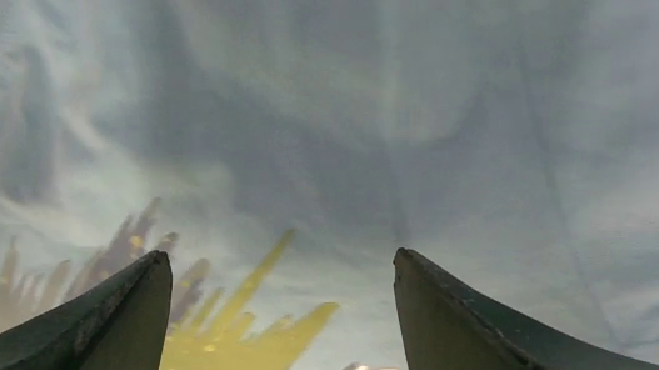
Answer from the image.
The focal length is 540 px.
Along the approach vector, what's the offset from the TCP to the T-shirt at 273,83 (centimetres)?
=> 4.8 centimetres
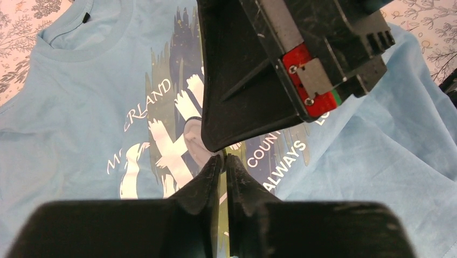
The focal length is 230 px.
Along the approach vector, what's the offset from the TCP to the T-shirt at 111,93 (centimetres)?
=> 16.4 centimetres
